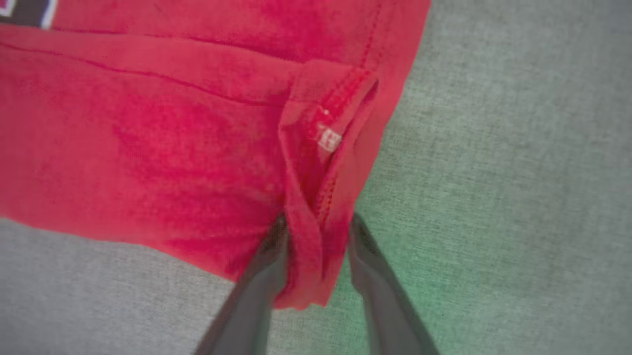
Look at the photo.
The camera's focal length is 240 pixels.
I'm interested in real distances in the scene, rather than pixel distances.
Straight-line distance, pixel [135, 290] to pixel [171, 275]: 2.1cm.
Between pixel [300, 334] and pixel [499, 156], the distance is 11.1cm.
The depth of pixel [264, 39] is 9.3cm.
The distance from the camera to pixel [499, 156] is 9.1cm.
